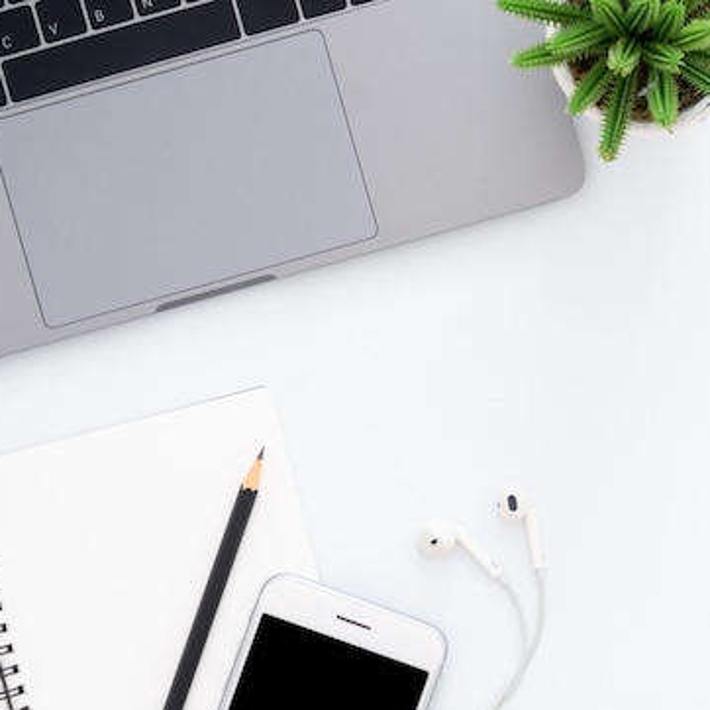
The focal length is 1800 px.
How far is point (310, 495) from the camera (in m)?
0.723
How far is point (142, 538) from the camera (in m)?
0.717
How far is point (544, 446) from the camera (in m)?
0.726
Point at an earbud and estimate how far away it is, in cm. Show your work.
Position in the image: (528, 518)
Opposite edges: (508, 485), (542, 569)
Apparent span = √((542 − 508)² + (569 − 485)²) = 91 px
Real span ≈ 3.6 cm
Distance = focal length × real span / apparent span = 1800 × 3.6 / 91 = 71.2 cm
